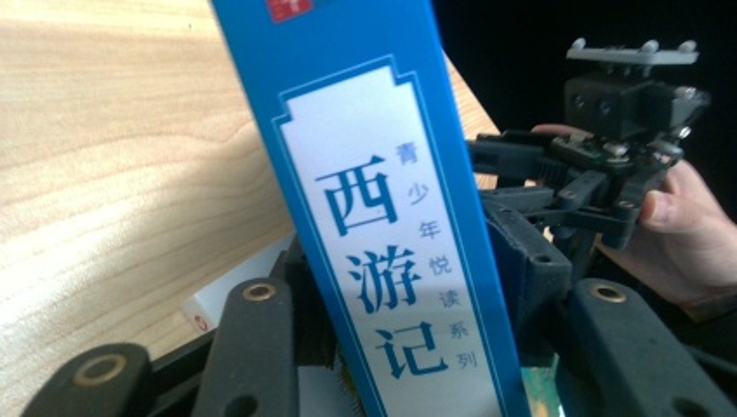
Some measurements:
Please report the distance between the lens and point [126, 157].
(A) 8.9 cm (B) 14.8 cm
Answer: B
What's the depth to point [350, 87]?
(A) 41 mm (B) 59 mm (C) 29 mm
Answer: B
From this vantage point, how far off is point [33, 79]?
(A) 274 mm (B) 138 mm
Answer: B
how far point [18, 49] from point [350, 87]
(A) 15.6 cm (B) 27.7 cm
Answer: A
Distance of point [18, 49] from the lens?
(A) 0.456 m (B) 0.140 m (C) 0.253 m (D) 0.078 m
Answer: B
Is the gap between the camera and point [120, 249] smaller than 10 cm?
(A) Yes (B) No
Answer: B
